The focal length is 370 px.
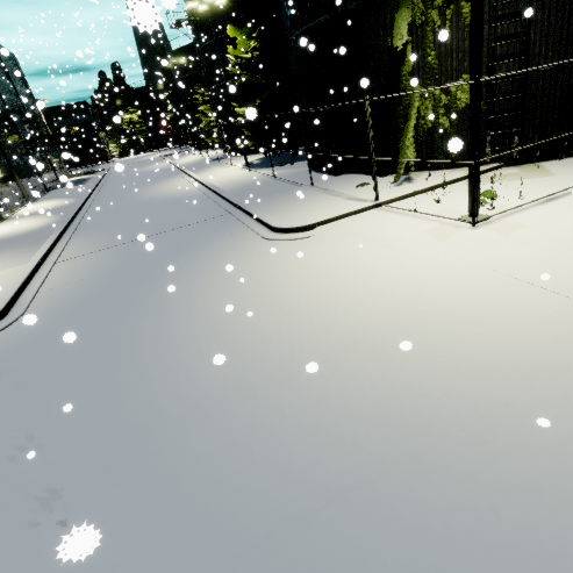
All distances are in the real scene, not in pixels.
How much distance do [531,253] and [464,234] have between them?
5.13ft

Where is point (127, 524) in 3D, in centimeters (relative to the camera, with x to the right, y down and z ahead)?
(-161, 242, 386)

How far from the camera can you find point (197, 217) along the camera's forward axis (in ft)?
52.1

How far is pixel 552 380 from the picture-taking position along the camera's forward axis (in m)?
4.23

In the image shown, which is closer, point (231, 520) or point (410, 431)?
point (231, 520)

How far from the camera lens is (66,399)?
608 cm

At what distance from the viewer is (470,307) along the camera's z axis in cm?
592

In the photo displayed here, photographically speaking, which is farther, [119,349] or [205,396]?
[119,349]

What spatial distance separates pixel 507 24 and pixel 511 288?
32.2 feet

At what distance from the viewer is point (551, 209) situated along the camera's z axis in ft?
28.0

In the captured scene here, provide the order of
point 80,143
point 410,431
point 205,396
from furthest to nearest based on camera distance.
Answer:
1. point 80,143
2. point 205,396
3. point 410,431

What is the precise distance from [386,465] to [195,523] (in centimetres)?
198

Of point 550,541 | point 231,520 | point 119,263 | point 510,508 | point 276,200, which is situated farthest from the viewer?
point 276,200

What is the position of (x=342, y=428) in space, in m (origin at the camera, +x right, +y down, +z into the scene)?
(0.66, 1.66, 4.33)

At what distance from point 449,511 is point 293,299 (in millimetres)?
4780

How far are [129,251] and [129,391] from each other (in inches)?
331

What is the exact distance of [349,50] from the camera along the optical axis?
1396 centimetres

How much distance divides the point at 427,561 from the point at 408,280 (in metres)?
5.00

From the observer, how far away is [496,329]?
17.3 ft

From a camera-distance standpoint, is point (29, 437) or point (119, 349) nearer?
point (29, 437)

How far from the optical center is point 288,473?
3945 millimetres

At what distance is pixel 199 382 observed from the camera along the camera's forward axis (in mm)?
5690

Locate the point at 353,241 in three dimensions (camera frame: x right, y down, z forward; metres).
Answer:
(1.79, -1.19, 9.68)
